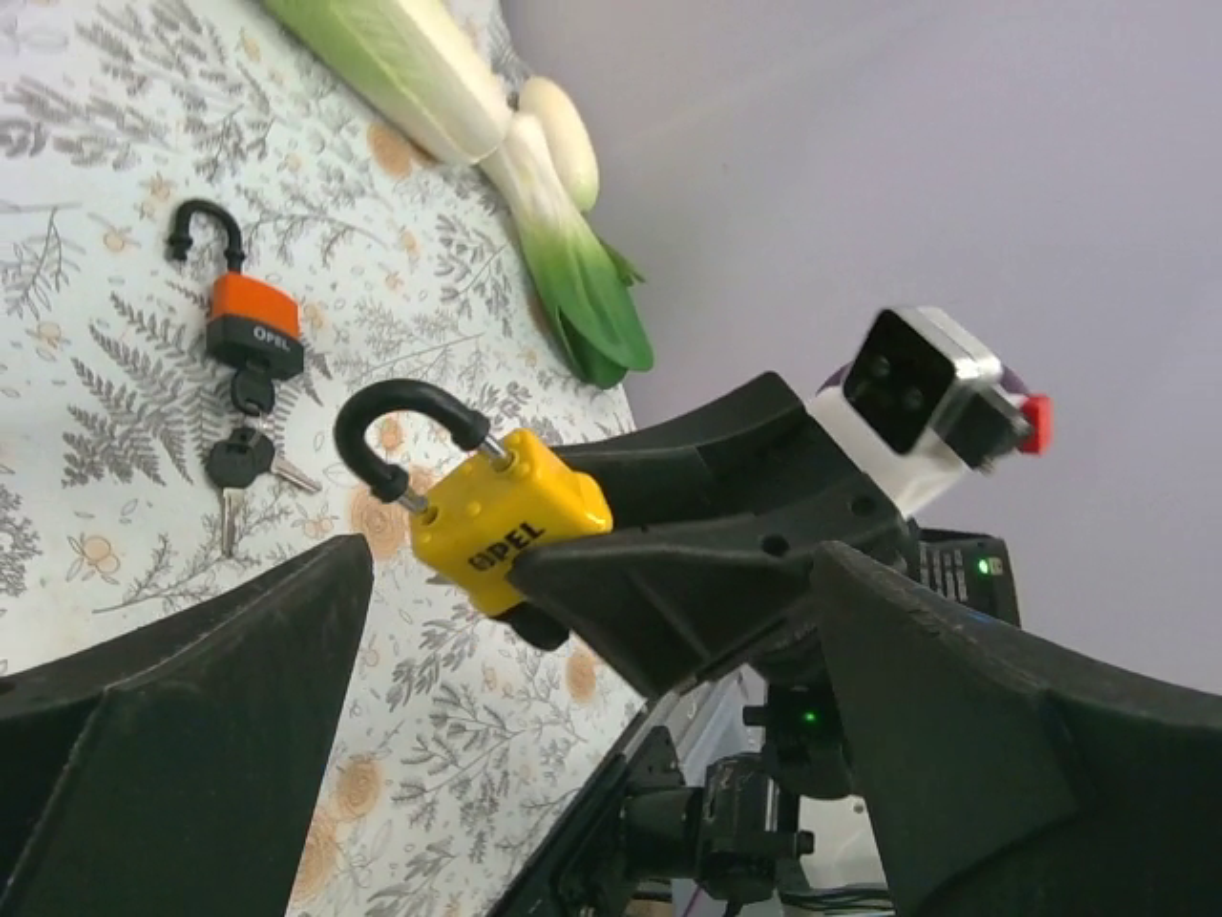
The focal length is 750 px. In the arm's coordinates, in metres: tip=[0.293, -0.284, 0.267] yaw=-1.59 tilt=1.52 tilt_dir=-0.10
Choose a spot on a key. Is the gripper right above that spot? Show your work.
Key: at (231, 467)
Where the gripper would land: left of the picture
Error right in the picture ≈ 0.042 m
Error up in the picture ≈ 0.124 m
Picture right, in the arm's axes = (cos(yaw), sin(yaw)) = (cos(-1.59), sin(-1.59)) = (-0.019, -1.000)
Picture up, in the arm's axes = (-sin(yaw), cos(yaw)) = (1.000, -0.019)
Move = error right × picture right + error up × picture up = 0.042 × (-0.019, -1.000) + 0.124 × (1.000, -0.019) = (0.123, -0.044) m
Target = tip + move = (0.293, -0.284) + (0.123, -0.044) = (0.416, -0.328) m
Length of the move = √(0.123² + (-0.044)²) = 0.131 m
Lined up (within 0.02 m)? 0.131 ≥ 0.02, so no
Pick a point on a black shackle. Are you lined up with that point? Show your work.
Black shackle: at (413, 396)
Where the gripper would land: left of the picture
Error right in the picture ≈ -0.019 m (measured in the arm's xy plane; from this camera angle, the point appears right of the landing spot)
Error up in the picture ≈ 0.044 m
Picture right, in the arm's axes = (cos(yaw), sin(yaw)) = (cos(-1.59), sin(-1.59)) = (-0.019, -1.000)
Picture up, in the arm's axes = (-sin(yaw), cos(yaw)) = (1.000, -0.019)
Move = error right × picture right + error up × picture up = -0.019 × (-0.019, -1.000) + 0.044 × (1.000, -0.019) = (0.044, 0.018) m
Target = tip + move = (0.293, -0.284) + (0.044, 0.018) = (0.337, -0.266) m
Length of the move = √(0.044² + 0.018²) = 0.048 m
Lined up (within 0.02 m)? 0.048 ≥ 0.02, so no
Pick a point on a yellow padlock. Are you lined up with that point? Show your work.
Yellow padlock: at (489, 514)
Where the gripper would land: left of the picture
Error right in the picture ≈ 0.015 m
Error up in the picture ≈ 0.029 m
Picture right, in the arm's axes = (cos(yaw), sin(yaw)) = (cos(-1.59), sin(-1.59)) = (-0.019, -1.000)
Picture up, in the arm's axes = (-sin(yaw), cos(yaw)) = (1.000, -0.019)
Move = error right × picture right + error up × picture up = 0.015 × (-0.019, -1.000) + 0.029 × (1.000, -0.019) = (0.029, -0.016) m
Target = tip + move = (0.293, -0.284) + (0.029, -0.016) = (0.322, -0.300) m
Length of the move = √(0.029² + (-0.016)²) = 0.033 m
Lined up (within 0.02 m)? 0.033 ≥ 0.02, so no
